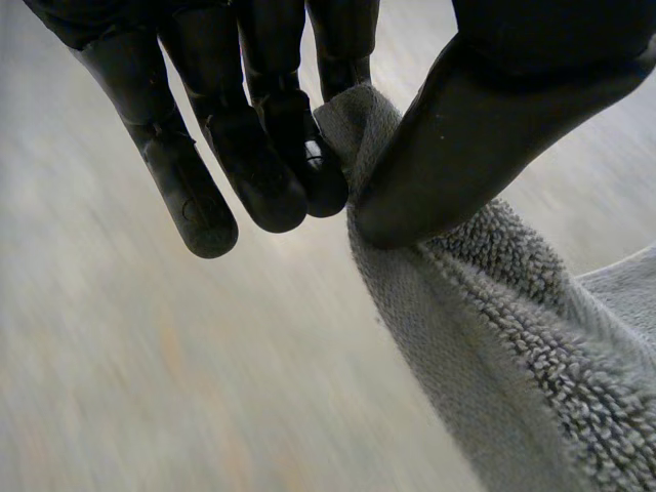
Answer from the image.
Q: Along the viewing direction, how far away is the point at (633, 183) (cm)? Leave out the unit.
A: 71.6
Q: Say the depth of the point at (409, 68). Answer in cm. Leave out the unit.
A: 88.7
Q: Along the viewing direction, how far away is the point at (242, 458) (cm)? Leave out the unit.
A: 44.4
